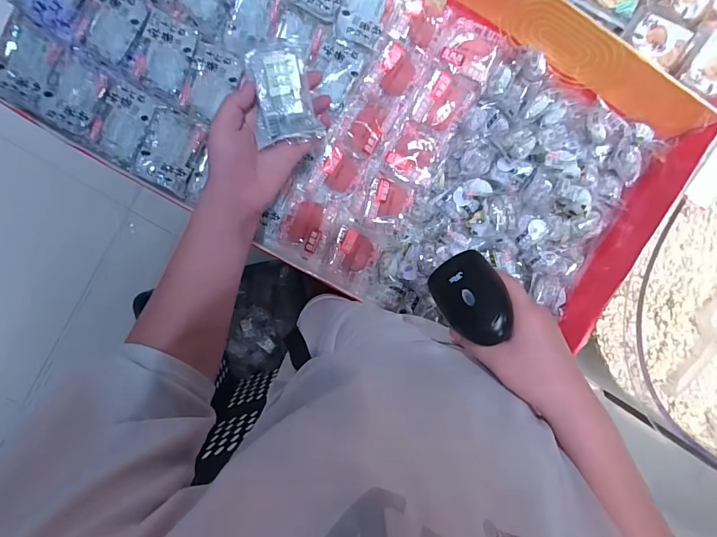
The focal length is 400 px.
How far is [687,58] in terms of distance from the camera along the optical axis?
52.9 cm

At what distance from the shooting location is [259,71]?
38.3cm

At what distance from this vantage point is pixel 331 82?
0.546 m

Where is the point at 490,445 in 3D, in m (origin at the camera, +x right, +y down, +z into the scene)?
(0.096, 0.128, 0.294)

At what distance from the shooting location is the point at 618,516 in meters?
0.323

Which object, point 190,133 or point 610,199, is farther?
point 610,199

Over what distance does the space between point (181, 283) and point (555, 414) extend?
35.5 cm

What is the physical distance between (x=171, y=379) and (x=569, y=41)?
0.614 metres

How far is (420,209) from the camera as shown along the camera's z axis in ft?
1.969

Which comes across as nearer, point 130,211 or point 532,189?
point 532,189

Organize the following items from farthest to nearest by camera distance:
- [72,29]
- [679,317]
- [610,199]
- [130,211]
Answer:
[130,211] → [679,317] → [610,199] → [72,29]

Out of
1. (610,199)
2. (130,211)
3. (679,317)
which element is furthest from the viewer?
(130,211)

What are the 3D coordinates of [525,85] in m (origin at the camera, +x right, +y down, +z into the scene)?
(0.235, -0.258, 0.569)

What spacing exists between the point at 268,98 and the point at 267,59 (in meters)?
0.035

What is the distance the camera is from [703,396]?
71.9 centimetres

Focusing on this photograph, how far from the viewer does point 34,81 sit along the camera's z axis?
50.5 centimetres

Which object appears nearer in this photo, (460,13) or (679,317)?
(460,13)

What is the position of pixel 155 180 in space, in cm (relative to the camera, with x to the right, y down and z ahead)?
(-26.5, -11.6, 52.8)

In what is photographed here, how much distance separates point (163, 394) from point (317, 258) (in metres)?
0.296

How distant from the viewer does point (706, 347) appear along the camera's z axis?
69.8 centimetres

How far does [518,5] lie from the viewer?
516mm

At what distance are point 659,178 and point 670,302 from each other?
0.836 ft

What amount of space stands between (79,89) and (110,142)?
73mm
